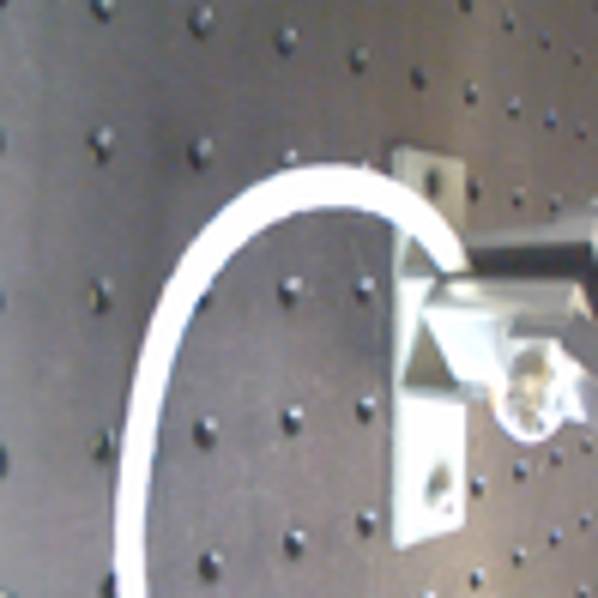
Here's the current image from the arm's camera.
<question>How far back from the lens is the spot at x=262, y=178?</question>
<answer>16.1cm</answer>
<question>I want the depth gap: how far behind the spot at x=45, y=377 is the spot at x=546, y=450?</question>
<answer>10.2cm</answer>
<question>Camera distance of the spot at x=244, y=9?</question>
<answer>15.9cm</answer>
